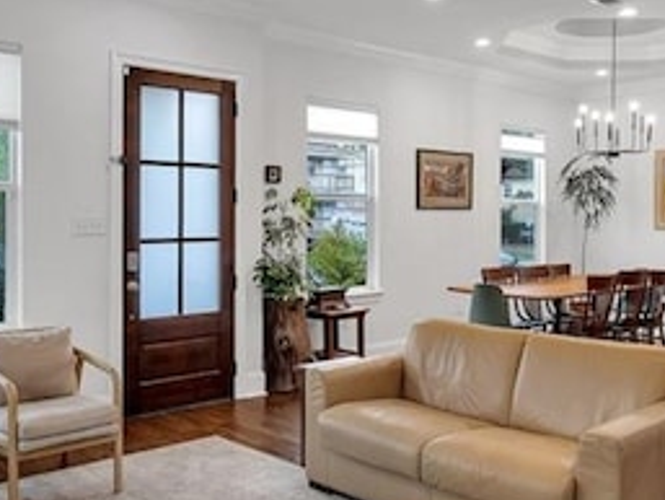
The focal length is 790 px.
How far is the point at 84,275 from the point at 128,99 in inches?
47.8

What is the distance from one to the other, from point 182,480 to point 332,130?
370 cm

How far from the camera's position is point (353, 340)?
23.7 ft

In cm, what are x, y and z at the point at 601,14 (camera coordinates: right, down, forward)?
(215, -188, 610)

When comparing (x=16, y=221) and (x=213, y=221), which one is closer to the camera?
(x=16, y=221)

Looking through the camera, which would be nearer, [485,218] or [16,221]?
[16,221]

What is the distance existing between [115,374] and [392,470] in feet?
4.94

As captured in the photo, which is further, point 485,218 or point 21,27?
point 485,218

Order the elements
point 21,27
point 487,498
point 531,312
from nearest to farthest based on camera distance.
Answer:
1. point 487,498
2. point 21,27
3. point 531,312

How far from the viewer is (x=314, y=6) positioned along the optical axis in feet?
19.3

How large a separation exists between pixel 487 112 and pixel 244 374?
3.98 metres

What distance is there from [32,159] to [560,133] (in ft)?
20.2

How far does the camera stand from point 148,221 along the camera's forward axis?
221 inches

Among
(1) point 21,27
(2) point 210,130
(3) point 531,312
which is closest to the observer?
(1) point 21,27

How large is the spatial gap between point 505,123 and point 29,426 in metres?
6.13

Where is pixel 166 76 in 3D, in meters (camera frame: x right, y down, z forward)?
(-1.16, -1.23, 5.60)

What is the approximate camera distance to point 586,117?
644 centimetres

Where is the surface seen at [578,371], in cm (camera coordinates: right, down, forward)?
(109, 53, 346)

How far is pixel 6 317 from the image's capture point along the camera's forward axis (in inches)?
199

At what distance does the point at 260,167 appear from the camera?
20.2 ft

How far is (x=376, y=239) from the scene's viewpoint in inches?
290

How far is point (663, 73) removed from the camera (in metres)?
8.11

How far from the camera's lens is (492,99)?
8.34 m
